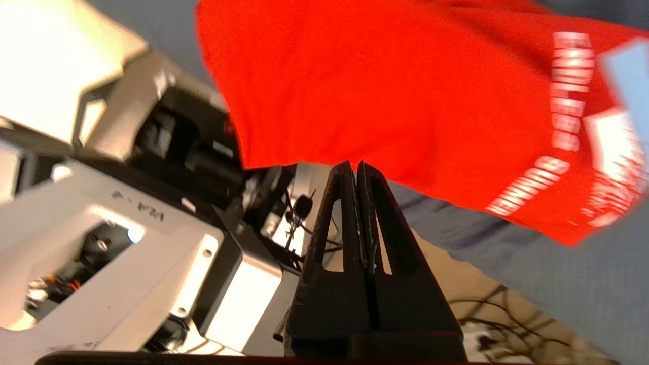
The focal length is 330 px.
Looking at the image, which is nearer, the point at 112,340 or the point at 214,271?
the point at 112,340

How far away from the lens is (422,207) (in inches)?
12.28

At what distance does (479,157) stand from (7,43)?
116.8 centimetres

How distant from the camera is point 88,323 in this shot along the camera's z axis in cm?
23.2

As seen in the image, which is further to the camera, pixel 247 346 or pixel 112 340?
pixel 247 346

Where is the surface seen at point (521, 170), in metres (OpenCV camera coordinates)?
(0.119, -0.007, 0.196)

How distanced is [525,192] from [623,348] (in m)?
0.32

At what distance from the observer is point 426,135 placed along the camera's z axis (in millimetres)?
198

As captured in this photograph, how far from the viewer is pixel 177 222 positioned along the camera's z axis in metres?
0.38

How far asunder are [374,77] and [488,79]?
6.2cm

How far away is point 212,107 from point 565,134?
577 mm

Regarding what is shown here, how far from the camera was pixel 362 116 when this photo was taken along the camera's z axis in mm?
206

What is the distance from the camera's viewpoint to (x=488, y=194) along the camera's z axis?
219mm

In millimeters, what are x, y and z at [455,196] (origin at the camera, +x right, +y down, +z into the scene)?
(91, 11, 227)

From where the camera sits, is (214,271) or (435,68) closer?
(435,68)

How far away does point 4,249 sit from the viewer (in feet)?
0.83

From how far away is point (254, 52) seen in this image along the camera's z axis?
0.20m

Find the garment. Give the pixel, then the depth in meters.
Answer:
(380,86), 0.192 meters
